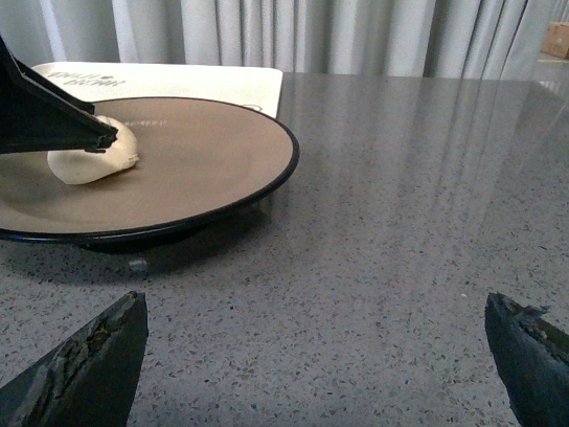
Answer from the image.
more distant: point (165, 119) or point (87, 384): point (165, 119)
point (405, 2) depth (from camera): 66.2 cm
point (407, 291) depth value: 23.3 cm
larger camera distance point (111, 75) or point (388, 207): point (111, 75)
point (354, 116) distance from lens: 51.1 cm
